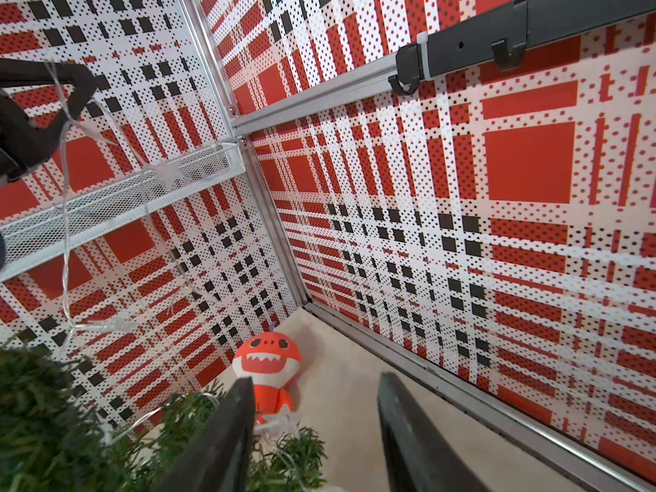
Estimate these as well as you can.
depth to pixel (292, 219): 66.0 cm
spatial distance pixel (319, 418) to pixel (16, 254): 54.1 cm
d(pixel (292, 219), pixel (638, 116)): 54.8 cm
pixel (16, 254) distance from viewpoint: 39.5 cm
